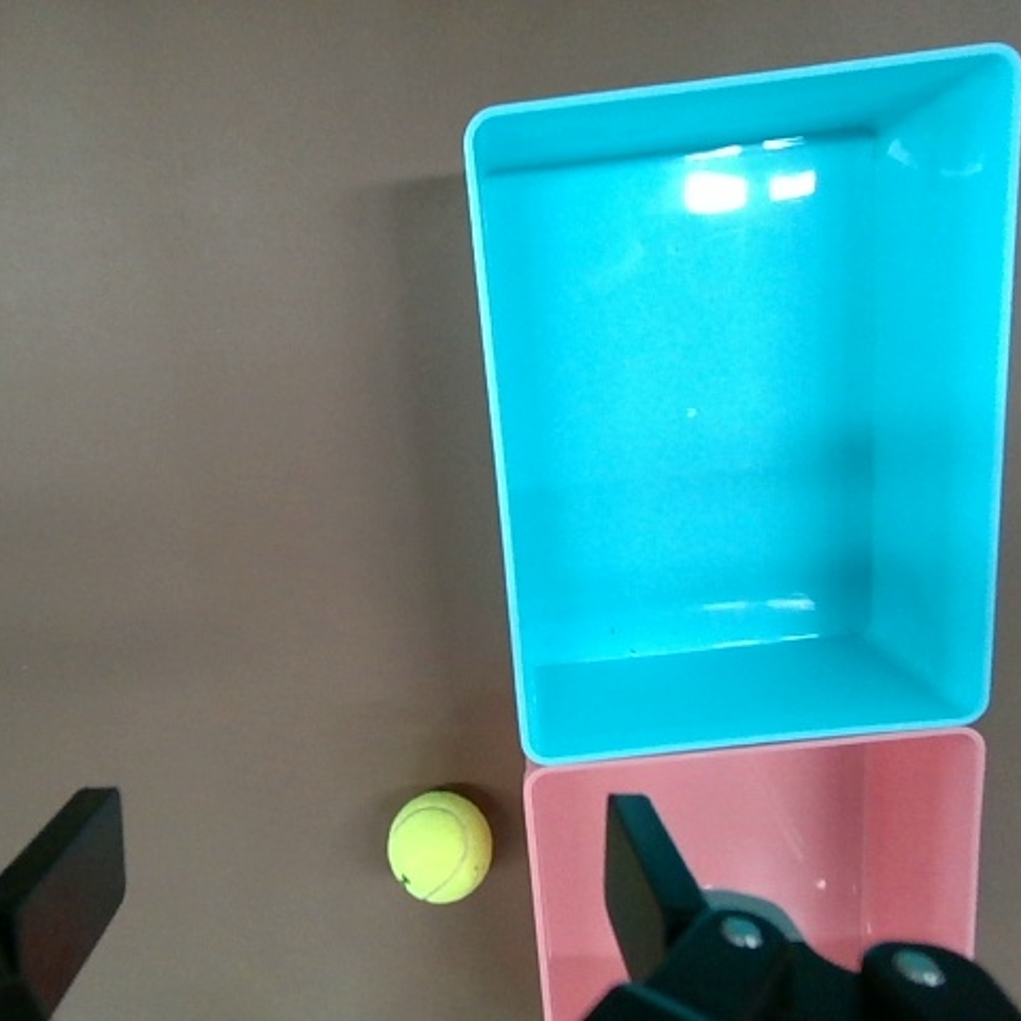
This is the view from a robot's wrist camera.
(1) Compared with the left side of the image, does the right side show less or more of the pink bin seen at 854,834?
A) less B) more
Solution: B
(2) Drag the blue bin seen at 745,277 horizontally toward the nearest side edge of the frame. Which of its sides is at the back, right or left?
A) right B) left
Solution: B
